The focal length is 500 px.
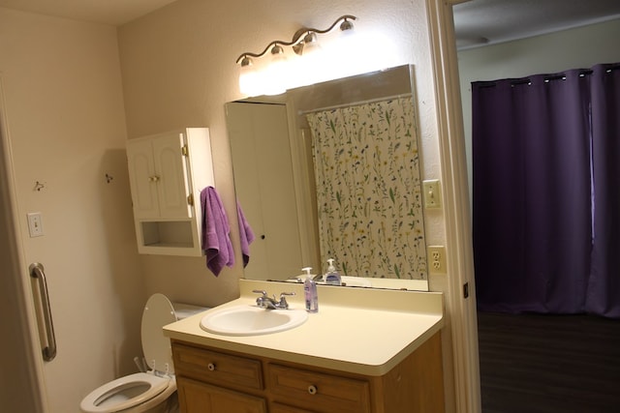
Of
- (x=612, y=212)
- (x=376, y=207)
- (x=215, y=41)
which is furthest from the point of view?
(x=612, y=212)

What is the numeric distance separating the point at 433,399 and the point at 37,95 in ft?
7.83

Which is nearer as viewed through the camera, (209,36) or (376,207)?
(376,207)

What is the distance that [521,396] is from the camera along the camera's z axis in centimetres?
279

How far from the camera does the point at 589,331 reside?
11.8 ft

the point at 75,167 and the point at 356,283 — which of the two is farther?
the point at 75,167

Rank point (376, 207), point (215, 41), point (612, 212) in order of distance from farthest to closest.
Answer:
point (612, 212), point (215, 41), point (376, 207)

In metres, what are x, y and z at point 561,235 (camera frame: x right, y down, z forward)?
(2.00, 0.23, 3.94)

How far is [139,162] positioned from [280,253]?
0.94m

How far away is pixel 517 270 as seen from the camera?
4.12 metres

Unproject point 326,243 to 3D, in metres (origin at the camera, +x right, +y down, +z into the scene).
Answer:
(0.08, 0.17, 2.26)

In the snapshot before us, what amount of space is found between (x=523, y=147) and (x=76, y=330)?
3487 millimetres

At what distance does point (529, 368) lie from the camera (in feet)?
10.2

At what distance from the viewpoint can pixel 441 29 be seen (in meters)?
1.84

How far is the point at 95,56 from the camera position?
2832 mm

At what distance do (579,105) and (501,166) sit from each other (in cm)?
73

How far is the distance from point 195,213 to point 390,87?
1.15 metres

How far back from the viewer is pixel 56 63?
265 centimetres

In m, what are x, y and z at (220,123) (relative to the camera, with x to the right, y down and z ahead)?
(-0.46, -0.43, 2.54)

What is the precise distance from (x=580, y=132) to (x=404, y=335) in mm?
2860

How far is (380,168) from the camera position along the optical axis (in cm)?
207

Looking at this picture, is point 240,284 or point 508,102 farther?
point 508,102

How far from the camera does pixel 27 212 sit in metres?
2.50
